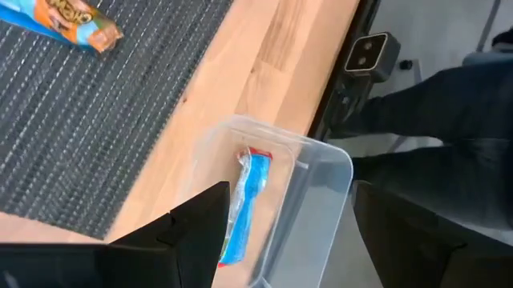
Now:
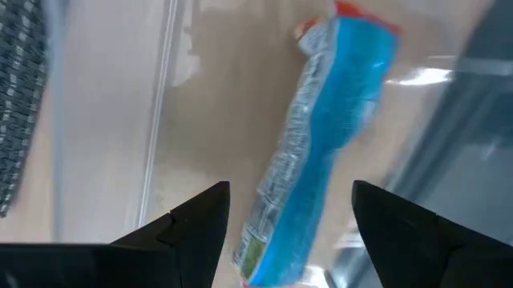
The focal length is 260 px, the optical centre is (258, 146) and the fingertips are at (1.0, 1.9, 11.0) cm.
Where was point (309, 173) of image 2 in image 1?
[245, 206]
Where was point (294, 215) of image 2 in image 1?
[240, 225]
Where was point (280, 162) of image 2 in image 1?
[234, 203]
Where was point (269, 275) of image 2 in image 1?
[230, 257]
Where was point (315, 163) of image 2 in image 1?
[246, 203]
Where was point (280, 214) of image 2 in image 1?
[235, 225]
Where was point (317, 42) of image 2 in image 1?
[245, 162]
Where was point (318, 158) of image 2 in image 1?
[248, 201]
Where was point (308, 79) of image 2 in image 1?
[241, 175]
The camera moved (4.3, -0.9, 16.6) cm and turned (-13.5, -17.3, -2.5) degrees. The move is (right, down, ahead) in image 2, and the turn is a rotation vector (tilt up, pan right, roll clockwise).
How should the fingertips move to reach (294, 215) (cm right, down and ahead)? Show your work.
Same point in image 1: (240, 225)
Lens distortion: small
With the camera's turn undone = (240, 225) rotated by (13.5, 17.3, 2.5) degrees = (317, 163)
Parallax in y = 163 − 215 = -52 px
Pixels from centre = 163 − 146 = 17 px
Depth = (focal length × move down − pixels from centre × move ahead) ÷ parallax = (260 × (-0.9) − 17 × 16.6) ÷ (-52) = (-234 − 282.2) ÷ (-52) = -516.2 ÷ (-52) = 9.9 cm
Right of the camera = (x − centre x) × depth ÷ focal length = (294 − 258) × 9.9 ÷ 260 = 1.4 cm
Down from the camera = (y − centre y) × depth ÷ focal length = (215 − 146) × 9.9 ÷ 260 = 2.6 cm
From the fingertips = (right, down, depth) − fingertips = (1.4, 2.6, 9.9) − (1.0, 1.9, 11.0) = (0.4, 0.7, -1.1) cm
Between the fingers? yes
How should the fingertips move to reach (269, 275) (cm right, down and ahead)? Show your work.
Same point in image 1: (230, 257)
Lens distortion: small
With the camera's turn undone = (230, 257) rotated by (13.5, 17.3, 2.5) degrees = (306, 191)
Parallax in y = 191 − 275 = -84 px
Pixels from centre = 191 − 146 = 45 px
Depth = (focal length × move down − pixels from centre × move ahead) ÷ parallax = (260 × (-0.9) − 45 × 16.6) ÷ (-84) = (-234 − 747) ÷ (-84) = -981 ÷ (-84) = 11.7 cm
Right of the camera = (x − centre x) × depth ÷ focal length = (269 − 258) × 11.7 ÷ 260 = 0.5 cm
Down from the camera = (y − centre y) × depth ÷ focal length = (275 − 146) × 11.7 ÷ 260 = 5.8 cm
From the fingertips = (right, down, depth) − fingertips = (0.5, 5.8, 11.7) − (1.0, 1.9, 11.0) = (-0.5, 3.9, 0.7) cm
Between the fingers? no
